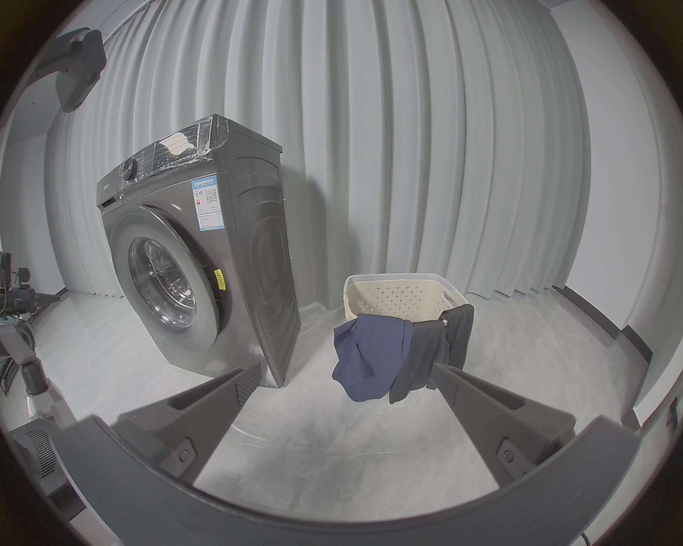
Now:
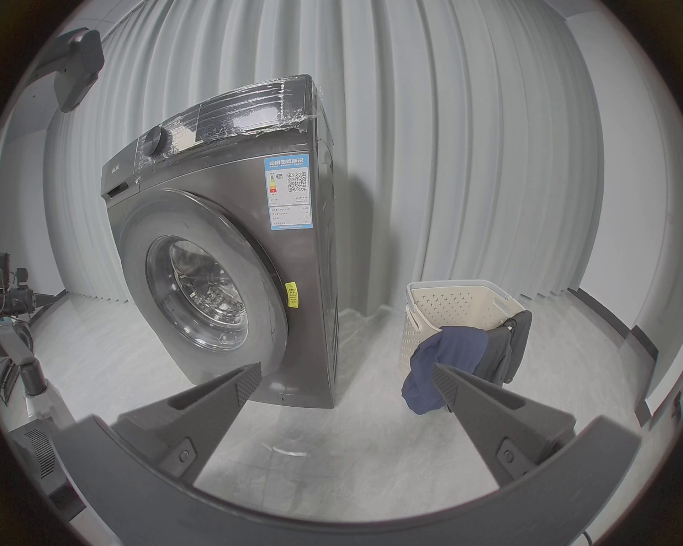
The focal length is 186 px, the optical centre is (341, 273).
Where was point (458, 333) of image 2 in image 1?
[372, 322]
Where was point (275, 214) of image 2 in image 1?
[201, 219]
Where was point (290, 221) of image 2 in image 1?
[210, 224]
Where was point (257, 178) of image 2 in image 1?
[189, 195]
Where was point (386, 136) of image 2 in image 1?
[338, 139]
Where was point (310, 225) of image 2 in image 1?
[222, 226]
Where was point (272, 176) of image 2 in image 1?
[197, 193]
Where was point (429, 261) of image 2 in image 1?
[390, 257]
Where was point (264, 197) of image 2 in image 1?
[193, 208]
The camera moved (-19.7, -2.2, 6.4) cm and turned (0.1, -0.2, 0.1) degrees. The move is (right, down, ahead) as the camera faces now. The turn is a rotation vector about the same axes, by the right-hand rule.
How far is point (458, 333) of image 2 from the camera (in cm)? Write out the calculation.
In image 1: (372, 322)
Lens distortion: too large to triangulate
Estimated depth ≈ 39.3 cm
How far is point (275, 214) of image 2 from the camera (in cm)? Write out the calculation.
In image 1: (201, 219)
Lens distortion: too large to triangulate
Estimated depth ≈ 26.8 cm
